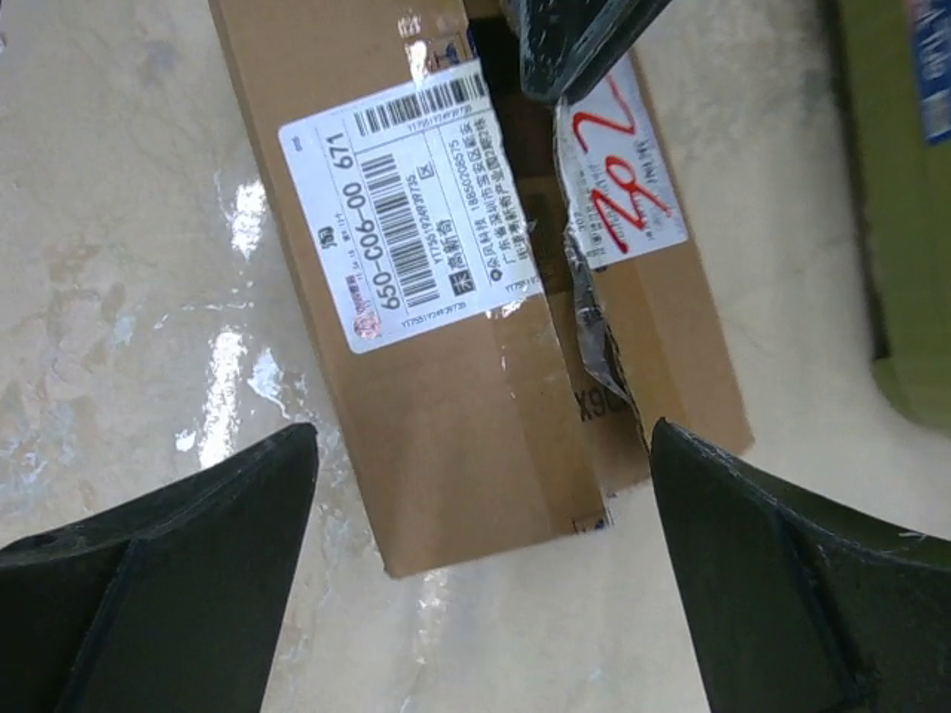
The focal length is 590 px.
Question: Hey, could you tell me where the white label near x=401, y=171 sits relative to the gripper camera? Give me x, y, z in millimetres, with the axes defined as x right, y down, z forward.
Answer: (-26, -60, 181)

